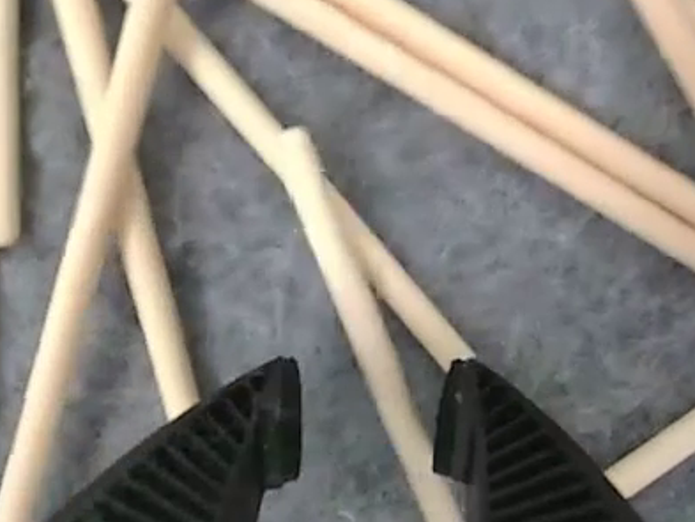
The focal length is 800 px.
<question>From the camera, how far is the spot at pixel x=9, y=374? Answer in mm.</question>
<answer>132 mm.</answer>
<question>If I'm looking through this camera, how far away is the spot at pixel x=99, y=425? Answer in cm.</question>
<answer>13.4 cm.</answer>
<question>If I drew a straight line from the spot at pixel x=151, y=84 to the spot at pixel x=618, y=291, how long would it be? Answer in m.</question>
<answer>0.081 m.</answer>
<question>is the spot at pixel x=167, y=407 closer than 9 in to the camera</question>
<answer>Yes.</answer>
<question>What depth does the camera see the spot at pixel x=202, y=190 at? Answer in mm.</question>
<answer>126 mm.</answer>
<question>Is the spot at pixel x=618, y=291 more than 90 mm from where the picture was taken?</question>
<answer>Yes.</answer>
